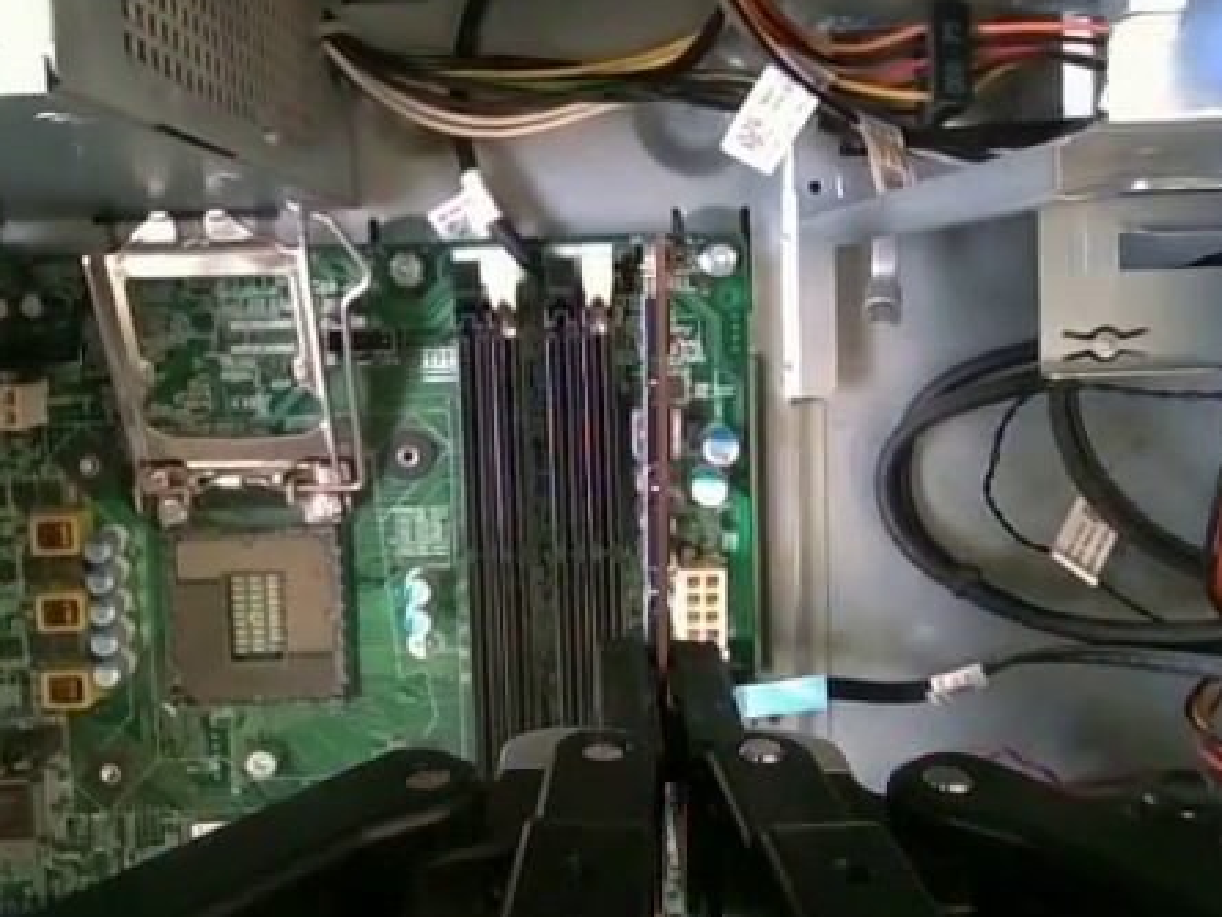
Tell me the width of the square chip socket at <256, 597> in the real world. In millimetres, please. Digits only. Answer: 41
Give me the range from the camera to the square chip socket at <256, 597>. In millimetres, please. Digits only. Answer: 257
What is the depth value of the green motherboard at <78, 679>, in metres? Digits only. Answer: 0.251
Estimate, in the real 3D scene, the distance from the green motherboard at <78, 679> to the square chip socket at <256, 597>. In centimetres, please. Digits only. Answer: 4.5
